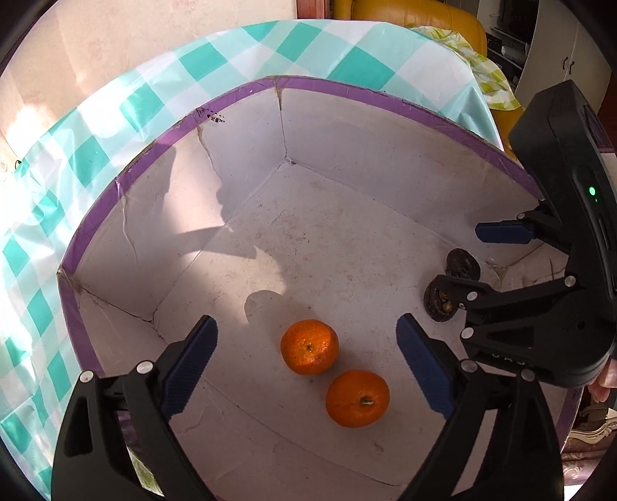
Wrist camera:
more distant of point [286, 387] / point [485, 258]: point [485, 258]
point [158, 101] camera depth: 23.7 centimeters
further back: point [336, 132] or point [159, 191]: point [336, 132]
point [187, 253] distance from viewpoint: 21.2 centimeters
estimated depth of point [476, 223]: 20.2 centimeters
